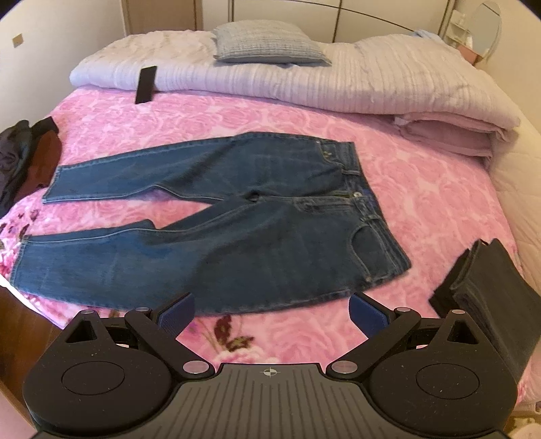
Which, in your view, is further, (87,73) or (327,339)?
(87,73)

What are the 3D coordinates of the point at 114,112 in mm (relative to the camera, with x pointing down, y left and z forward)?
(-451, 555, 728)

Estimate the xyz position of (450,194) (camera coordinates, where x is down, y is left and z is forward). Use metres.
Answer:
(-0.121, -0.546, 0.597)

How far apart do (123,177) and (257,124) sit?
399mm

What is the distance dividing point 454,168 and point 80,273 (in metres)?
1.101

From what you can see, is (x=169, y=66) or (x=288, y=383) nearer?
(x=288, y=383)

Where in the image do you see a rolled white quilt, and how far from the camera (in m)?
[304, 81], 0.689 m

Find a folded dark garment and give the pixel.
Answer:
[487,297]

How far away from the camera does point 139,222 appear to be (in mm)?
477

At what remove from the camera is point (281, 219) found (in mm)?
501

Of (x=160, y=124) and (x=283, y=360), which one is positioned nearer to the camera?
(x=283, y=360)

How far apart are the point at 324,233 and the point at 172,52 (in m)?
0.913

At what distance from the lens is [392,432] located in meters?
0.034

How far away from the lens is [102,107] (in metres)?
0.746

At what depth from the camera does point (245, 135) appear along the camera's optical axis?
643 mm

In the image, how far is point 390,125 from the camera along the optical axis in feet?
2.430

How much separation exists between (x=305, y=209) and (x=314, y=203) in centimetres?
2.7

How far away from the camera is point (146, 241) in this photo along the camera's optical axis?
0.465 m

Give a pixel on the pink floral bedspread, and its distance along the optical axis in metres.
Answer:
[440, 203], 0.576 metres

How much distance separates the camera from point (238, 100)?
2.479ft
